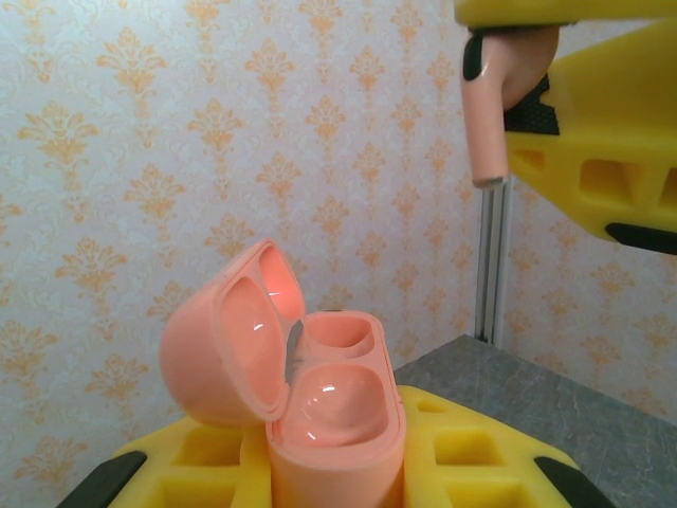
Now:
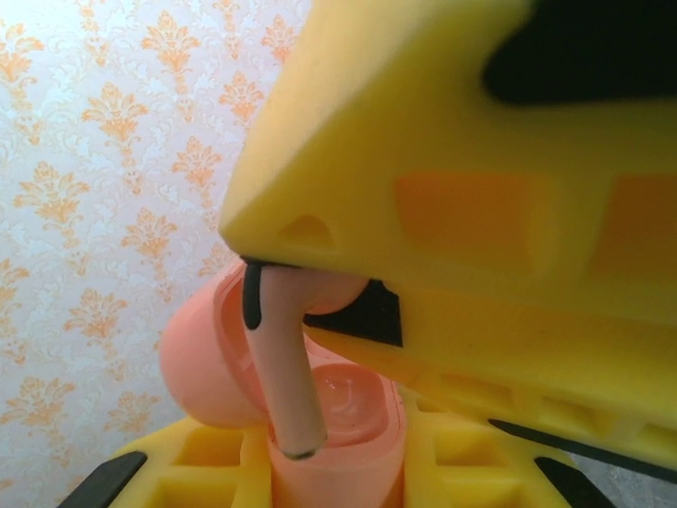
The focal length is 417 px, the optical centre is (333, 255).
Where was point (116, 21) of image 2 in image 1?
[227, 45]
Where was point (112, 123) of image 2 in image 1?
[212, 134]
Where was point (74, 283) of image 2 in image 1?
[161, 273]
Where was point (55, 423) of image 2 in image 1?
[128, 399]
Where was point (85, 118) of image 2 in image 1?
[190, 127]
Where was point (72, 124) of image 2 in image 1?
[179, 132]
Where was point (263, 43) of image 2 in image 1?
[351, 71]
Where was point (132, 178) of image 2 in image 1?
[222, 184]
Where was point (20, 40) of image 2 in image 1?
[149, 59]
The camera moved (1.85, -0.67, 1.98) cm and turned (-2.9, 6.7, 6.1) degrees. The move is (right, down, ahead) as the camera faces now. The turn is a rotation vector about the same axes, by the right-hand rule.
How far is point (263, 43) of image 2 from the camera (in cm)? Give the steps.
Match in image 1: (351, 71)
Lens distortion: small
With the camera's turn undone = (351, 71) rotated by (2.9, -6.7, -6.1) degrees = (281, 46)
Shift in x = 281 − 263 = 18 px
Pixels from centre = 281 − 333 = -52 px
Depth = (focal length × move right − pixels from centre × move ahead) ÷ shift = (417 × 1.85 − (-52) × 1.98) ÷ 18 = (771.45 − (-102.96)) ÷ 18 = 874.41 ÷ 18 = 48.6 cm
